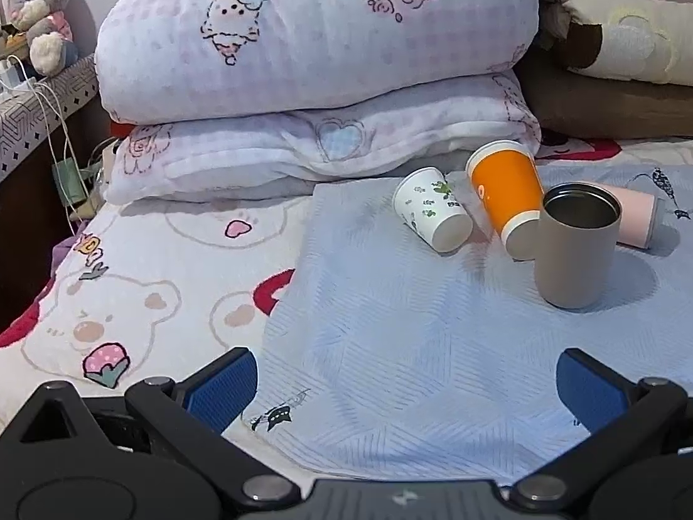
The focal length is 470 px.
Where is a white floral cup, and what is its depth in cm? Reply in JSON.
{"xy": [432, 216], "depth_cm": 50.2}
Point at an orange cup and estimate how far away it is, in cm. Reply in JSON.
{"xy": [506, 198], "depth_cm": 50.1}
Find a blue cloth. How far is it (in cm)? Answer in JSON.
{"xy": [428, 358], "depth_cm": 41.3}
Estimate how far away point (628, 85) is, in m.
0.69
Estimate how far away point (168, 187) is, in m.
0.62
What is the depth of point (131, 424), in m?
0.08
